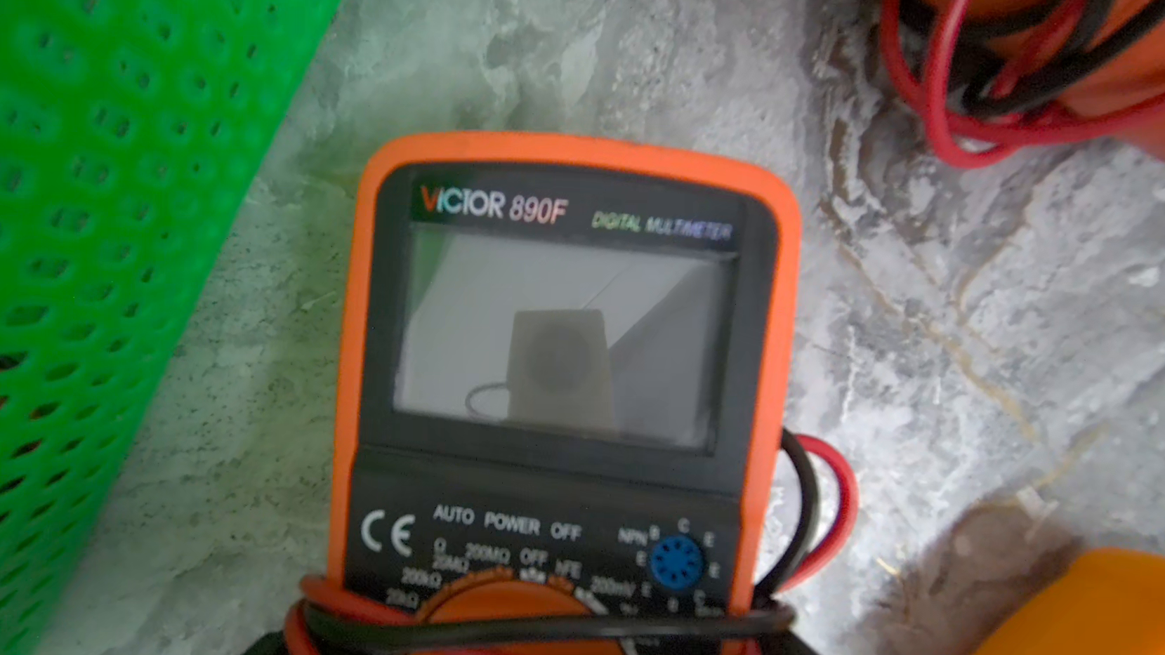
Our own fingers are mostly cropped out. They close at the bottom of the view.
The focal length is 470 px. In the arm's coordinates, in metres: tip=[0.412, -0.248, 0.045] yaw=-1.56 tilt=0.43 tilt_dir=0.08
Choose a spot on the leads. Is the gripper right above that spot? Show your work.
Leads: at (849, 503)
Spot straight below the gripper: (523, 644)
Gap right in the image ≈ 0.077 m
Gap up in the image ≈ 0.021 m
Image right, in the arm's axes = (cos(yaw), sin(yaw)) = (cos(-1.56), sin(-1.56)) = (0.011, -1.000)
Image up, in the arm's axes = (-sin(yaw), cos(yaw)) = (1.000, 0.011)
Move = gap right × image right + gap up × image up = 0.077 × (0.011, -1.000) + 0.021 × (1.000, 0.011) = (0.022, -0.077) m
Goal = tip + move = (0.412, -0.248) + (0.022, -0.077) = (0.434, -0.325) m
Length of the move = √(0.022² + (-0.077)²) = 0.080 m
Lined up (within 0.02 m)? 0.080 ≥ 0.02, so no
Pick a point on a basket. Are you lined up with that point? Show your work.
Basket: at (45, 239)
Spot straight below the gripper: (523, 644)
Gap right in the image ≈ -0.074 m
Gap up in the image ≈ 0.073 m
Image right, in the arm's axes = (cos(yaw), sin(yaw)) = (cos(-1.56), sin(-1.56)) = (0.011, -1.000)
Image up, in the arm's axes = (-sin(yaw), cos(yaw)) = (1.000, 0.011)
Move = gap right × image right + gap up × image up = -0.074 × (0.011, -1.000) + 0.073 × (1.000, 0.011) = (0.072, 0.075) m
Goal = tip + move = (0.412, -0.248) + (0.072, 0.075) = (0.484, -0.173) m
Length of the move = √(0.072² + 0.075²) = 0.104 m
Lined up (within 0.02 m)? 0.104 ≥ 0.02, so no
